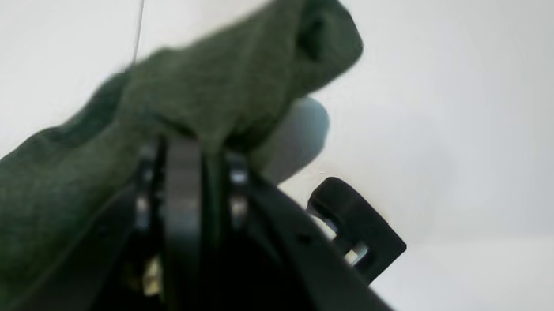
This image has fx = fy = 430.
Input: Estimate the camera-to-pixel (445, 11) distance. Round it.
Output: 21 centimeters
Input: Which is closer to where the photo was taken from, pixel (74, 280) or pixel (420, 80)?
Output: Pixel (74, 280)
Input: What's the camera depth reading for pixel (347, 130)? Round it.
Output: 20 centimeters
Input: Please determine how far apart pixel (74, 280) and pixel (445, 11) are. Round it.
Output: 20 centimeters
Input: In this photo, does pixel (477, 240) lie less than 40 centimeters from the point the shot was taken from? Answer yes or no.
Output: Yes
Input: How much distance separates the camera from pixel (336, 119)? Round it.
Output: 20 centimeters
